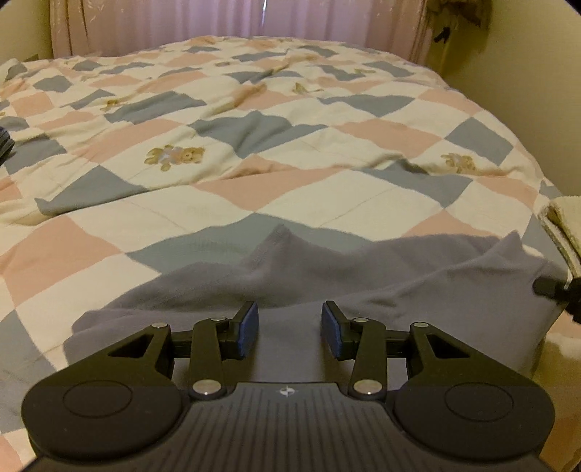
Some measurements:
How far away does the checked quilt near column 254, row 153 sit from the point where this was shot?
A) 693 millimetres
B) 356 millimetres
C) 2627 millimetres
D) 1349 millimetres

B

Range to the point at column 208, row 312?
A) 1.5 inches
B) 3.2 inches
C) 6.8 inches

C

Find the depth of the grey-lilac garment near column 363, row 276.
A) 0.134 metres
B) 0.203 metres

B

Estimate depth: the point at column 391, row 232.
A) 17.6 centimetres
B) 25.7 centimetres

B

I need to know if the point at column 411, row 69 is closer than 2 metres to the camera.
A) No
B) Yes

B

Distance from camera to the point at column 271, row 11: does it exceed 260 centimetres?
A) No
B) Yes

A

